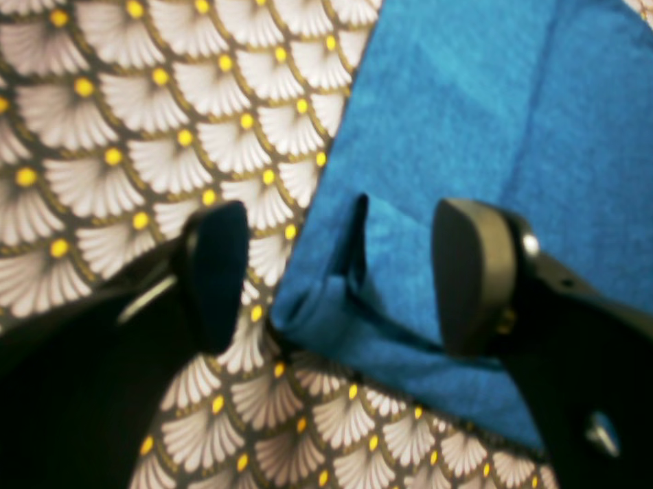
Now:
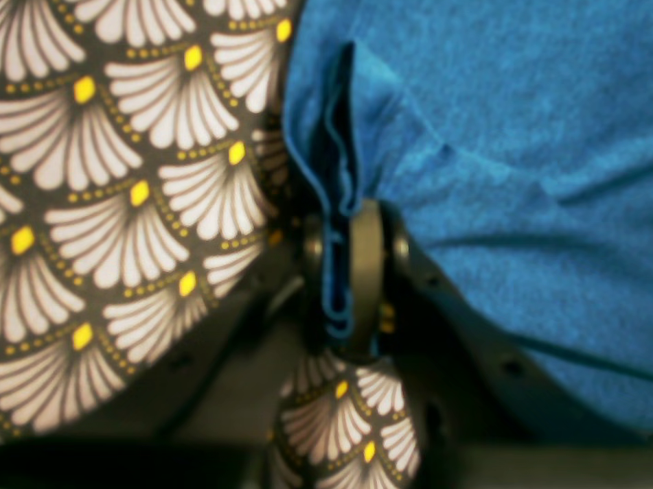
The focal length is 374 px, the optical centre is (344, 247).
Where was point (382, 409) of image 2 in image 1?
[335, 446]
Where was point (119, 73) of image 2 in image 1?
[162, 209]
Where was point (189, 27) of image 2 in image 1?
[208, 179]
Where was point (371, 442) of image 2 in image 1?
[327, 473]
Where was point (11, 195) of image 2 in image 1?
[87, 287]
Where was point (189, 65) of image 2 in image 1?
[206, 202]
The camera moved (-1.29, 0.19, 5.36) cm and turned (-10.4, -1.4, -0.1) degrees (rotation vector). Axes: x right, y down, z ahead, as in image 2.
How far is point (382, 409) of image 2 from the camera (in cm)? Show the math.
Match in image 1: (335, 446)
Lens distortion: small
With the camera's turn undone = (335, 446) rotated by (10.4, 1.4, 0.1) degrees = (344, 366)
Disparity in y = 366 - 409 = -43 px
Pixels from centre = 366 - 247 = 119 px
Depth = (focal length * move down - pixels from centre * move ahead) / disparity = (374 * 0.19 - 119 * 5.36) / (-43) = (71.06 - 637.84) / (-43) = -566.78 / (-43) = 13.2 cm
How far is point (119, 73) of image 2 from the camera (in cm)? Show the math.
Match in image 1: (162, 209)
Lens distortion: small
With the camera's turn undone = (162, 209) rotated by (10.4, 1.4, 0.1) degrees = (167, 139)
Disparity in y = 139 - 73 = 66 px
Pixels from centre = 139 - 247 = -108 px
Depth = (focal length * move down - pixels from centre * move ahead) / disparity = (374 * 0.19 - (-108) * 5.36) / 66 = (71.06 - (-578.88)) / 66 = 649.94 / 66 = 9.8 cm
